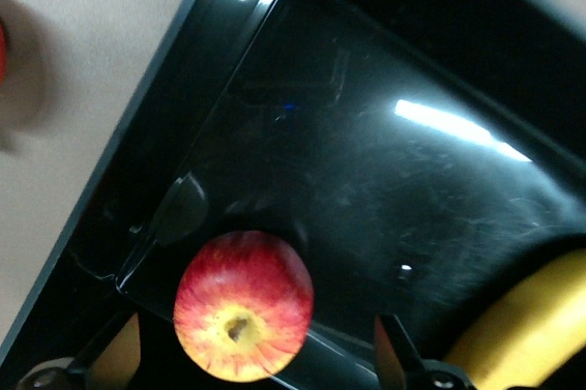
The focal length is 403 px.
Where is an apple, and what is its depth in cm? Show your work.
Location: (243, 305)
Edges: (228, 381), (258, 232)
Size in pixels = √((258 − 228)² + (381 − 232)²) = 152 px
Physical size ≈ 7.3 cm
Distance = focal length × physical size ÷ size in pixels = 403 × 7.3 ÷ 152 = 19.4 cm
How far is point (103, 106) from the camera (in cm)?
23.4
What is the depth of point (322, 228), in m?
0.244
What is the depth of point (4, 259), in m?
0.258
